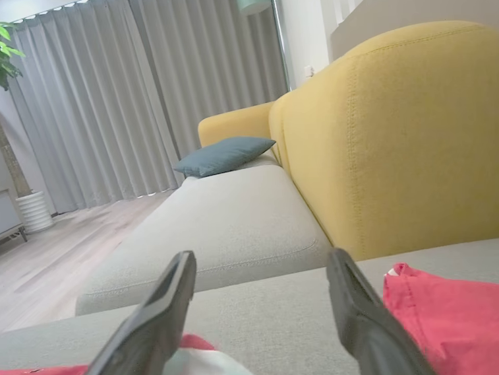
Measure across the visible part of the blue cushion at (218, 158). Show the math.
Physical size ≈ 51.5 cm
Opposite edges: (182, 172), (268, 139)
Apparent size = √((268 − 182)² + (172 − 139)²) = 92 px
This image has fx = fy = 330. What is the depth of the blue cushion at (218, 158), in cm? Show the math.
Depth = focal length × physical size / apparent size = 330 × 51.5 / 92 = 184.7 cm
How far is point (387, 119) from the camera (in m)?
0.49
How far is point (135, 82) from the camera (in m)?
3.50
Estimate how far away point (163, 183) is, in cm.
386.9
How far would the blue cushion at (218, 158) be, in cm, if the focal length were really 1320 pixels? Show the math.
Depth = focal length × physical size / apparent size = 1320 × 51.5 / 92 = 738.9 cm
